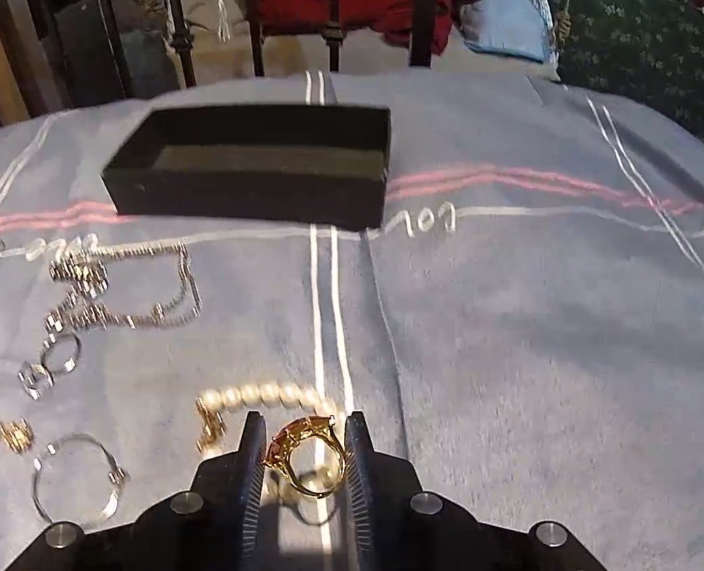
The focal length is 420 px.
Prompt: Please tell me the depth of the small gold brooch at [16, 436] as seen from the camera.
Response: approx. 159 millimetres

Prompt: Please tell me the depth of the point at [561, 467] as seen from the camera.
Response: approx. 161 millimetres

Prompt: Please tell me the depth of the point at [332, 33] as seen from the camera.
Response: approx. 504 millimetres

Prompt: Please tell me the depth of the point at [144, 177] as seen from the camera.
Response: approx. 247 millimetres

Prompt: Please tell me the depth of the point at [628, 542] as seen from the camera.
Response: approx. 133 millimetres

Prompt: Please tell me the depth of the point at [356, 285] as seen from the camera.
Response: approx. 238 millimetres

